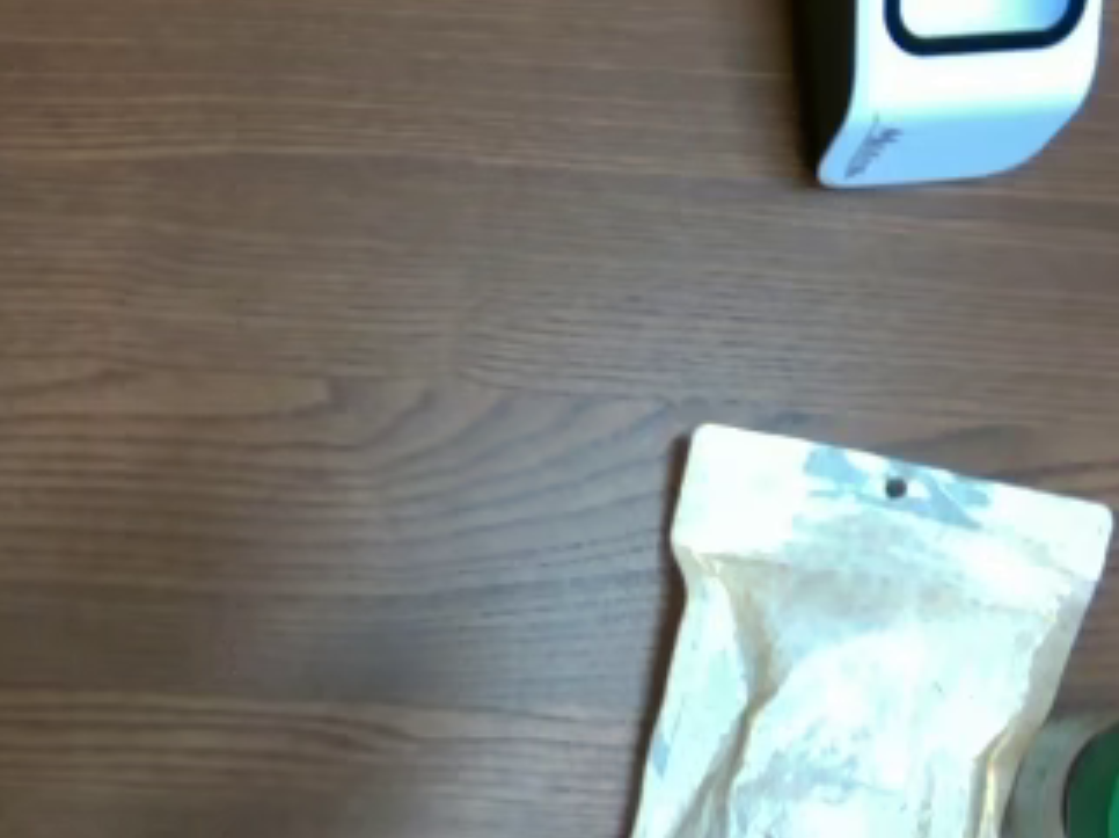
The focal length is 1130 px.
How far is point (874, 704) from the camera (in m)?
0.41
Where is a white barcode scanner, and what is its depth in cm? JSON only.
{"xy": [950, 39], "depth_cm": 38.5}
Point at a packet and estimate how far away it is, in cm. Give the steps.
Position in the image: (887, 578)
Endpoints: (658, 724), (1002, 793)
Size in the image = √((1002 − 658)² + (793 − 724)²) = 351 px
True size ≈ 13.0 cm
Depth = focal length × true size / size in the image = 1130 × 13.0 / 351 = 41.9 cm
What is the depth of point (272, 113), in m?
0.43
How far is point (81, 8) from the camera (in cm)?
43.1
